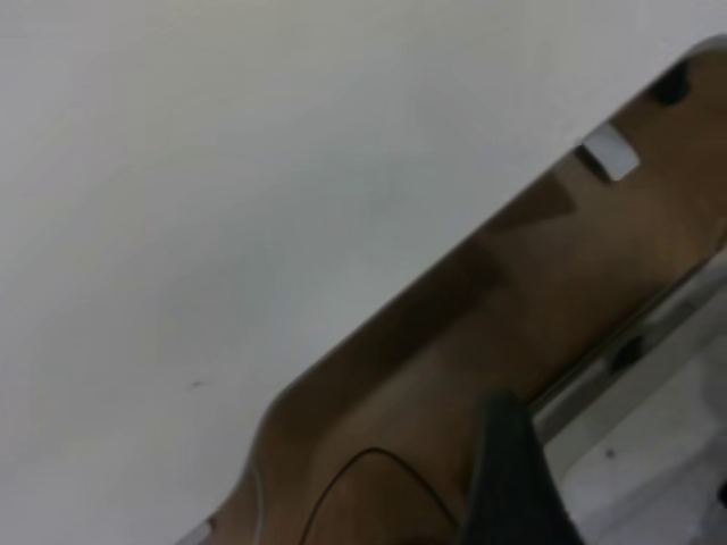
Ranking the spot at (529, 478) and the spot at (700, 252) by distance from the camera, which comes out farther? Reply in plain English.
The spot at (700, 252) is farther.

Ranking the spot at (613, 460) and the spot at (641, 140) by distance from the camera, which comes out farther? Reply in plain English.
The spot at (641, 140) is farther.

Distance of the spot at (571, 341) from the lens? Reply in plain English.
Estimated at 52.3 cm.

